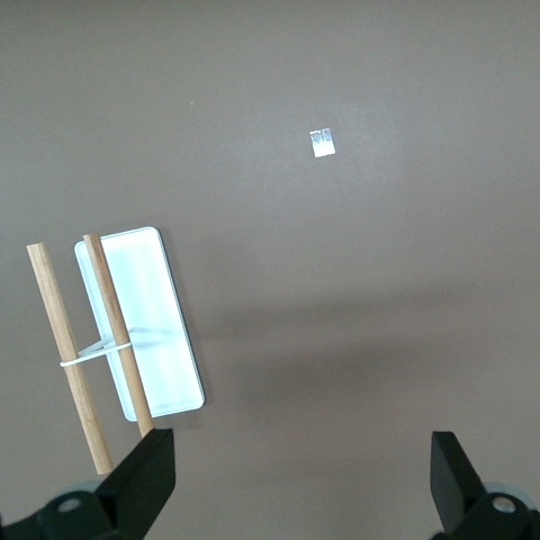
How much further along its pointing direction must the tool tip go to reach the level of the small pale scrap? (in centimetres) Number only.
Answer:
37.2
